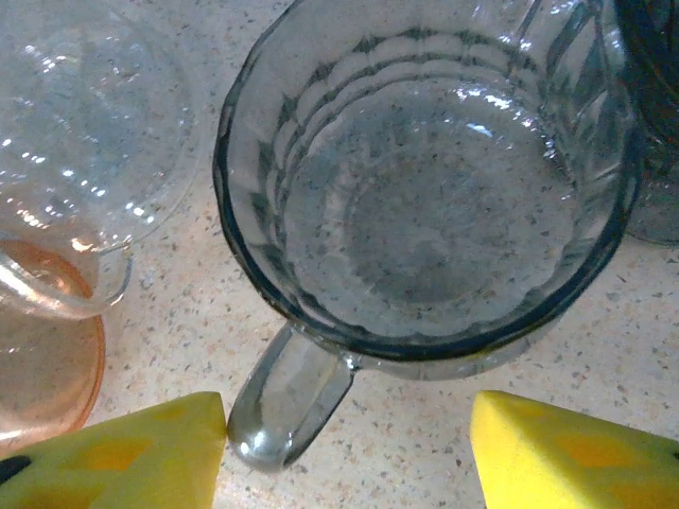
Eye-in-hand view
Query: Taking 5.7 inches as the threshold, is point (104, 237) beyond it from the camera? Answer in JSON.
Result: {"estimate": true}
Query: Depth of point (442, 163) from the viewer? [inches] Answer in JSON.
Result: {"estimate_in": 6.6}
Query: I'm trying to figure out how much farther back point (24, 426) is than point (403, 72). Any idea? [inches] Answer in JSON.
Result: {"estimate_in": 1.0}
Query: Estimate how far from the lens point (350, 312) is. [inches] Answer in JSON.
Result: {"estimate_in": 6.7}
Query: Please tell me the depth of point (389, 446) as seen from the camera. [inches] Answer in JSON.
Result: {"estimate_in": 6.3}
Query: Distance of point (442, 163) relative to point (350, 312)? [inches] Answer in JSON.
Result: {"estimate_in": 2.8}
Query: How far away from the viewer does point (477, 283) sit? [inches] Answer in JSON.
Result: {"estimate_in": 6.3}
